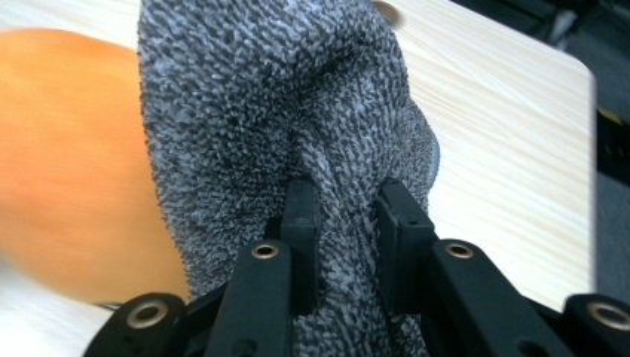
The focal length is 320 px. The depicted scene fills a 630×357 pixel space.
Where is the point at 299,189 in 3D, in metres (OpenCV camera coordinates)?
(-0.004, 0.003, 0.091)

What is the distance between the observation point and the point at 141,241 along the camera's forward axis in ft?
0.68

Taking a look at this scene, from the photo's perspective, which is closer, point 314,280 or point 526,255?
point 314,280

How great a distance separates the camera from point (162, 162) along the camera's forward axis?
9.0 centimetres

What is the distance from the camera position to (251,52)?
0.257 feet

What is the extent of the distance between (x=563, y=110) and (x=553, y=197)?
0.380 feet

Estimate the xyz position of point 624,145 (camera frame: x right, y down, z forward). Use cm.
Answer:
(117.4, -13.0, 121.0)

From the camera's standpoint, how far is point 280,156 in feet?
0.31

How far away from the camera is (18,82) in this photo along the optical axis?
0.799 ft

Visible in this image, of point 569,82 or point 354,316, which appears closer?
point 354,316

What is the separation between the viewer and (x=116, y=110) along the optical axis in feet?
0.81

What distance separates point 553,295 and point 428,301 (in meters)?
0.23

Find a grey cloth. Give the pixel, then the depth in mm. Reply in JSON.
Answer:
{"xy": [297, 112], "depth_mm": 92}

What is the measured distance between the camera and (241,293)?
5.8cm

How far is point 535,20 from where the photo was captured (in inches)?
56.44

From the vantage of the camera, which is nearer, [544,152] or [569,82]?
[544,152]

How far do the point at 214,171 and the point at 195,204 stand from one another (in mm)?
12

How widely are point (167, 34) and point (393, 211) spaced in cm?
7.1
